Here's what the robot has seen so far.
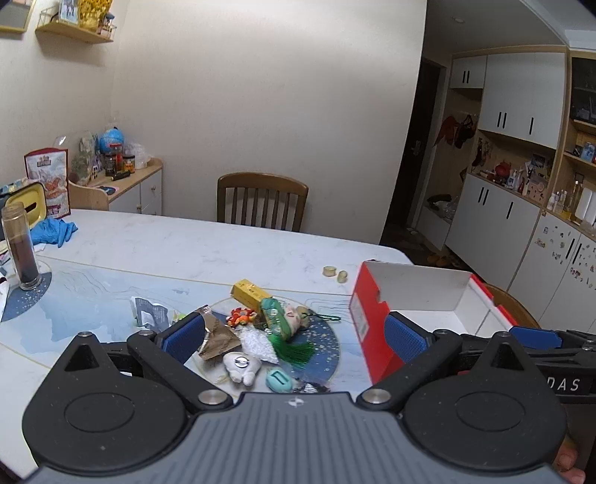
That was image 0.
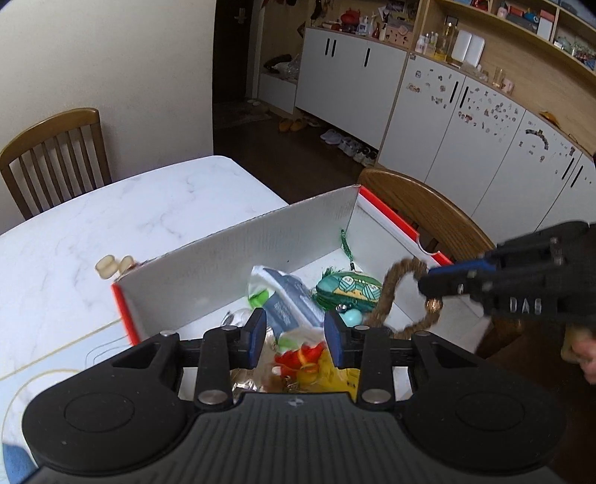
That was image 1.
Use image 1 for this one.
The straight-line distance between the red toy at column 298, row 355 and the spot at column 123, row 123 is 1.151 meters.
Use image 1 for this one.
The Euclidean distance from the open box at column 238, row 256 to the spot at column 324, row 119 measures 2.271 meters.
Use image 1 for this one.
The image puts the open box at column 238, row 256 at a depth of 0.271 meters.
